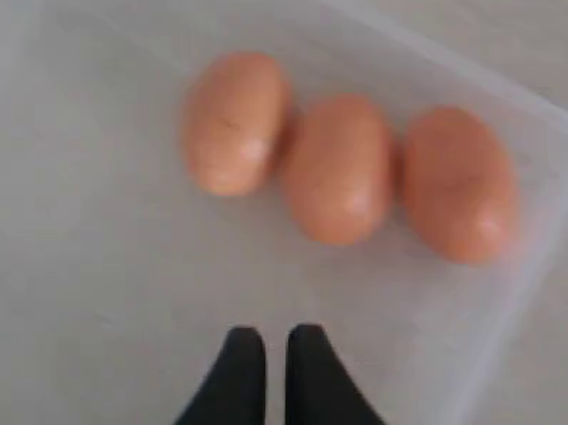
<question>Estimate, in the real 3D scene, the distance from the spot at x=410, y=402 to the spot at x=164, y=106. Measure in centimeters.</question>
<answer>16.7 cm</answer>
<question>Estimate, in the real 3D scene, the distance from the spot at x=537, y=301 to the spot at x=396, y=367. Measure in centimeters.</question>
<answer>6.3 cm</answer>
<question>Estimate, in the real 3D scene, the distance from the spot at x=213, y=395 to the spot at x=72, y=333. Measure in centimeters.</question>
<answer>23.6 cm</answer>
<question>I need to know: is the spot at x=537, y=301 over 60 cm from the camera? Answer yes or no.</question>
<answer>No</answer>
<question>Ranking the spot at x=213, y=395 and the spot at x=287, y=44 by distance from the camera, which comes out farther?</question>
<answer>The spot at x=287, y=44</answer>
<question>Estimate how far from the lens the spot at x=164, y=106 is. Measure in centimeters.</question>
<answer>31.9 cm</answer>
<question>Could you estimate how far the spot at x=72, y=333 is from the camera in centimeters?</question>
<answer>31.3 cm</answer>
